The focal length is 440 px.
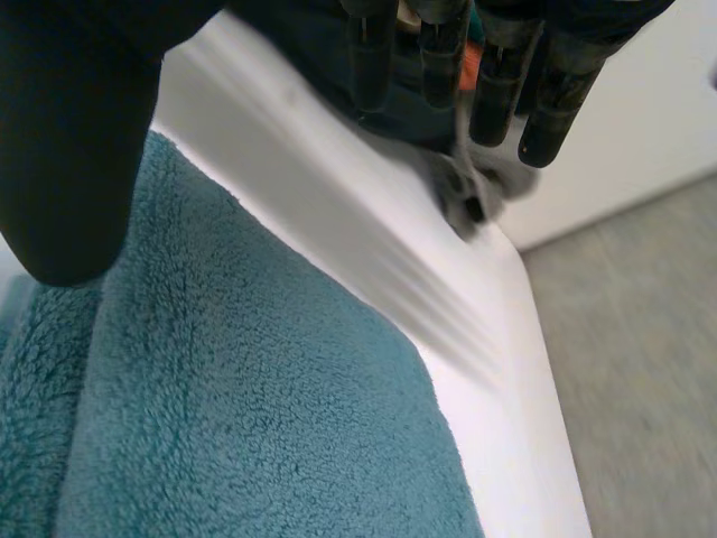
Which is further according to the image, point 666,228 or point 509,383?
point 666,228

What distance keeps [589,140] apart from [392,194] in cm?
40.0

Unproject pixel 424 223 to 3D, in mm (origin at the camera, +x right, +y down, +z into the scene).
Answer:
(76, -45, 482)

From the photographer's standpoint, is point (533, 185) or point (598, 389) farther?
point (598, 389)

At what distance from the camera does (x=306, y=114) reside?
1.214 ft

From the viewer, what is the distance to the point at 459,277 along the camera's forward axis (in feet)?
1.66

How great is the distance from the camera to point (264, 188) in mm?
288

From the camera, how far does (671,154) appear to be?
66.9 cm

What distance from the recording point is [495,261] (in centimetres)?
66.8

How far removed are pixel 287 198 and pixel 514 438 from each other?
346mm

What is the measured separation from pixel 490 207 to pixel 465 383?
0.667ft

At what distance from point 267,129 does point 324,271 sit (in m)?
0.11

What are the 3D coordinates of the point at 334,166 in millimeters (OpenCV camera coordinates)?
(-17, -83, 372)

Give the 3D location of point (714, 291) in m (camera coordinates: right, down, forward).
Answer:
(0.495, 0.037, 0.602)

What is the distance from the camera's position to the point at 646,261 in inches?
27.04

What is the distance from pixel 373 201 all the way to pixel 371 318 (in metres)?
0.13

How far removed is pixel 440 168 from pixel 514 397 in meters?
0.29

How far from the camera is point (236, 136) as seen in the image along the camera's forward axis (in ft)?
0.94

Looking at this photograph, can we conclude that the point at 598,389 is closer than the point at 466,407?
No

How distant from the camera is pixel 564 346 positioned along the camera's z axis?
698mm

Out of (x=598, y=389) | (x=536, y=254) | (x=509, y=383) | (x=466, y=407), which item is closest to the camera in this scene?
(x=466, y=407)

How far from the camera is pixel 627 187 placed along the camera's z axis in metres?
0.72

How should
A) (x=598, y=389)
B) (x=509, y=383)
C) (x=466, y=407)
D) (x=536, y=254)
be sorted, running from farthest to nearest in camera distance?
(x=536, y=254) > (x=598, y=389) > (x=509, y=383) > (x=466, y=407)
